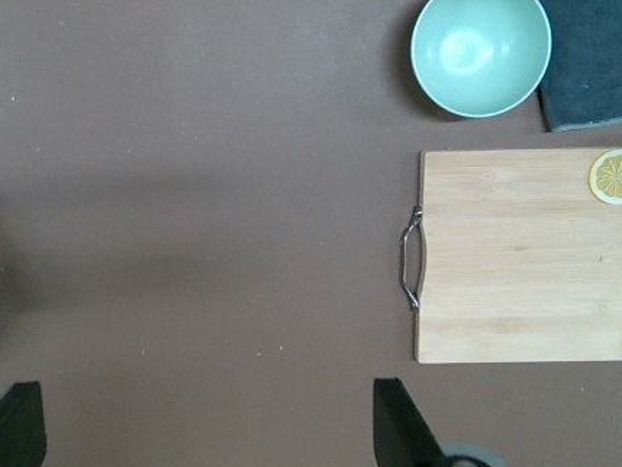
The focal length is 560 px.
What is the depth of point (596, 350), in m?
0.618
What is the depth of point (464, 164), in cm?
58.9
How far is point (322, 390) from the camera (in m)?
0.640
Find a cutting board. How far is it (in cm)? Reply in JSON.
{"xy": [535, 263], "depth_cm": 60.3}
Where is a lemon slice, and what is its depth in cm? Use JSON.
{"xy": [618, 171], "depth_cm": 58.5}
